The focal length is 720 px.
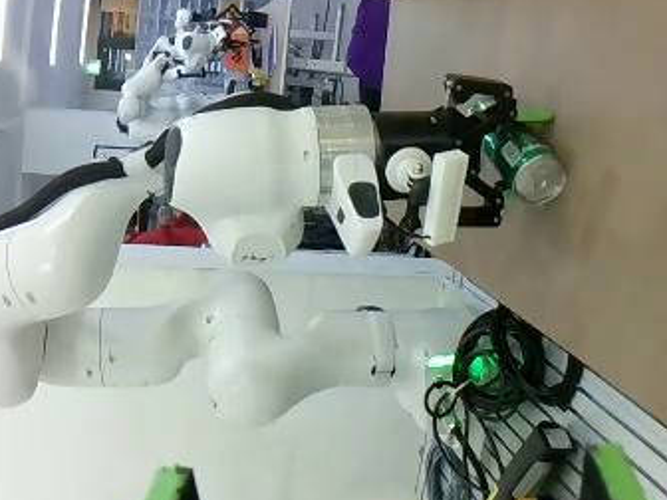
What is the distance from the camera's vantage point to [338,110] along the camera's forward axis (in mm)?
609

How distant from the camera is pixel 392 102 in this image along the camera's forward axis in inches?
42.41

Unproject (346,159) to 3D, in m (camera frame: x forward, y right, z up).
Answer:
(0.582, 0.011, 0.074)

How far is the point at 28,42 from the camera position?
16.965ft

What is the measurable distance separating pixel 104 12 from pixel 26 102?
1029 millimetres

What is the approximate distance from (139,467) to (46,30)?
453.0cm

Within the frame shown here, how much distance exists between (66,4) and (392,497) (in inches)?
198.78

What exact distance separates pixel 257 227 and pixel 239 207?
2.8 cm

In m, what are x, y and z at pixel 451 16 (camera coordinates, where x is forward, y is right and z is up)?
(0.879, 0.151, 0.298)

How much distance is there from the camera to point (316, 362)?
3.131ft

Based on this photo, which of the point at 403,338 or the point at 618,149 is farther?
the point at 403,338

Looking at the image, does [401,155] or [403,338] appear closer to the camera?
[401,155]

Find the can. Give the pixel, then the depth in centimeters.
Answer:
[523,165], 60.8 centimeters

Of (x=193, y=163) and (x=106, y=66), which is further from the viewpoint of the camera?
(x=106, y=66)

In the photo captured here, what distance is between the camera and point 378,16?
62.32 inches

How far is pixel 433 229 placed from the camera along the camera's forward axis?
1.836 ft

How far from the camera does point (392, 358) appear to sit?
3.251 feet

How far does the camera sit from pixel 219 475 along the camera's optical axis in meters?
2.013
